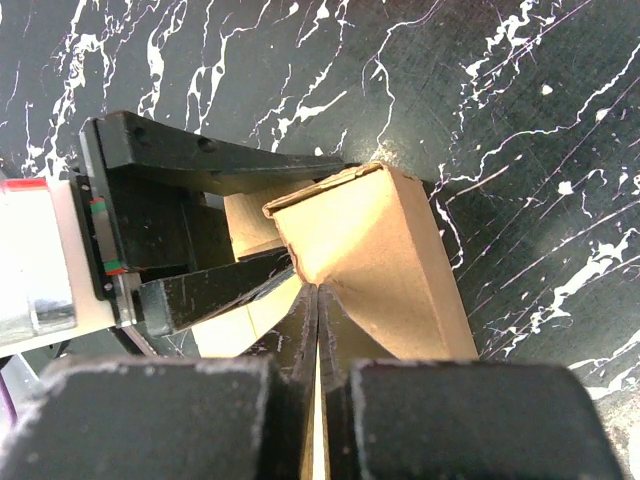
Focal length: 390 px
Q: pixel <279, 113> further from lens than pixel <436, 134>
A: Yep.
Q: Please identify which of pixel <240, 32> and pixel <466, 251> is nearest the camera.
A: pixel <466, 251>
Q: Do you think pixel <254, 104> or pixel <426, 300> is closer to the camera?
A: pixel <426, 300>
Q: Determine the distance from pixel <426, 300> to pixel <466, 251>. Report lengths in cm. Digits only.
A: 8.2
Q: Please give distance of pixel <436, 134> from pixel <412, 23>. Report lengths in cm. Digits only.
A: 6.2
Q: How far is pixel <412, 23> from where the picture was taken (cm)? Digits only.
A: 21.3
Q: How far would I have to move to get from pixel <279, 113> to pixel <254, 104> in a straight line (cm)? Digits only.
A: 2.1
